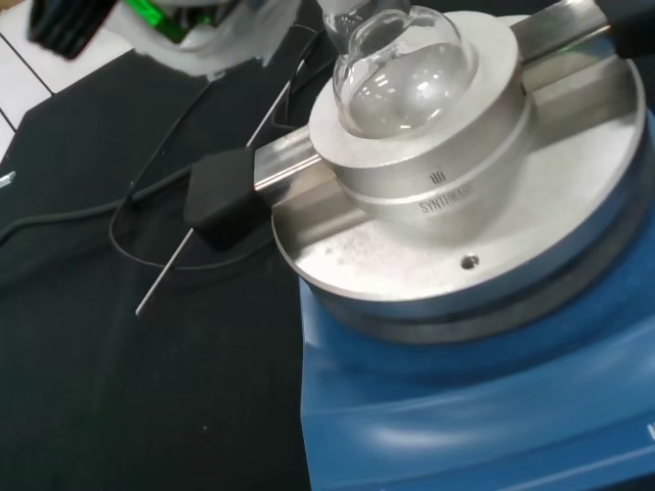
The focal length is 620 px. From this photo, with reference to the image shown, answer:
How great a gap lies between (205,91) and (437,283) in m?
0.430

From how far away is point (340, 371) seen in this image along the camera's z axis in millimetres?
235

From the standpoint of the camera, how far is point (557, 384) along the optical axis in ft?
0.634

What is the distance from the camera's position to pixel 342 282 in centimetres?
21.8

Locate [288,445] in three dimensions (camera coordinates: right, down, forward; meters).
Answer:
(-0.020, 0.094, 0.296)

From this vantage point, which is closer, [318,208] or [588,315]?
[588,315]

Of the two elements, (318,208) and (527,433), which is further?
(318,208)

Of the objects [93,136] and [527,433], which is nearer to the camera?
[527,433]

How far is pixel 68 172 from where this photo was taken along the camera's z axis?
0.603 m

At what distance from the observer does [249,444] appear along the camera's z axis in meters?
0.307

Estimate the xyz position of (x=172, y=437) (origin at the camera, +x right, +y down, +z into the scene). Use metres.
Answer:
(-0.084, 0.101, 0.334)

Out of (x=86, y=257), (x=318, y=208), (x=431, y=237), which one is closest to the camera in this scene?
(x=431, y=237)

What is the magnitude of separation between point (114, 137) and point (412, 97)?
0.464 metres

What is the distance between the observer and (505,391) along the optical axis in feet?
0.651

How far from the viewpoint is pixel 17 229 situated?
0.572 m

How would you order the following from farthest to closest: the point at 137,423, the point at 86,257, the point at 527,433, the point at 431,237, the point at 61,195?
the point at 61,195 → the point at 86,257 → the point at 137,423 → the point at 431,237 → the point at 527,433

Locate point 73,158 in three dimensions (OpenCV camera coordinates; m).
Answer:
(-0.252, -0.087, 0.617)

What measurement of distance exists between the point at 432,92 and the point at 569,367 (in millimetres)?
97

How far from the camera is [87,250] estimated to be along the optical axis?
1.619 ft

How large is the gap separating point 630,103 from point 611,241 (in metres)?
0.046

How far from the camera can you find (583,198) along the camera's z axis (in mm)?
192

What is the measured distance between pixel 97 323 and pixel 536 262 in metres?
0.327

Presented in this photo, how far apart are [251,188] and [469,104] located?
8.7cm
